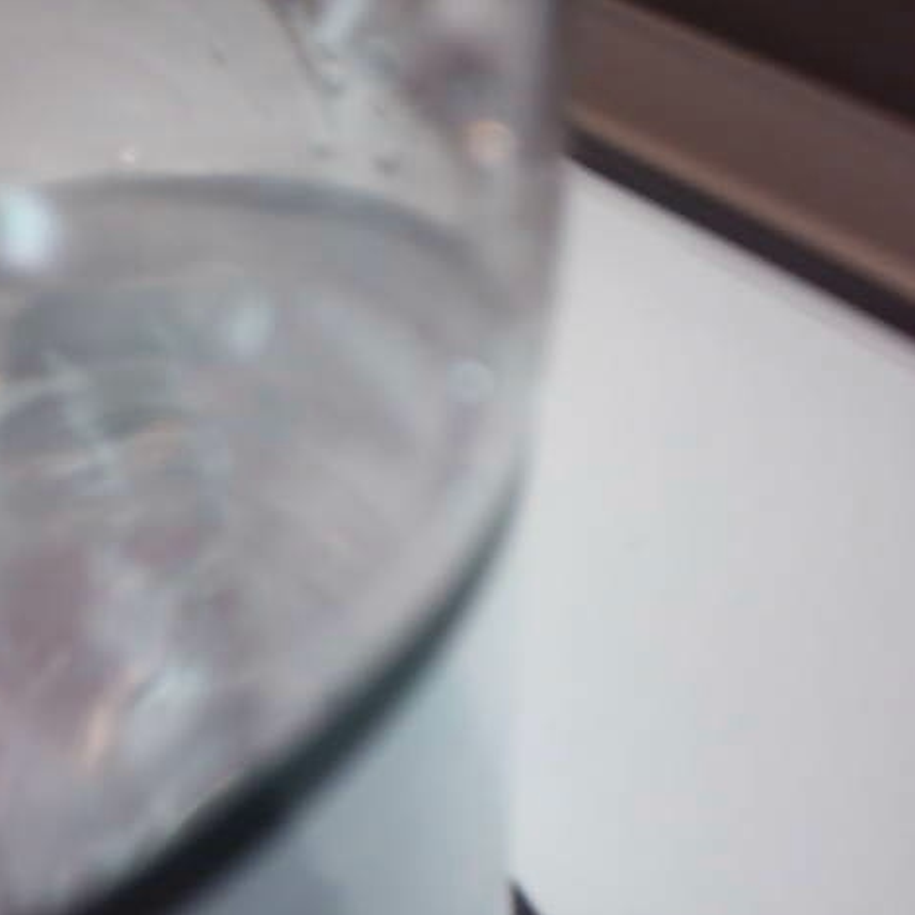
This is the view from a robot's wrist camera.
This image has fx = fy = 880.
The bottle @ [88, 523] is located 14 cm from the end effector's fingertips.
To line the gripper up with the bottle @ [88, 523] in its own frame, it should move 6 cm left and 5 cm down.
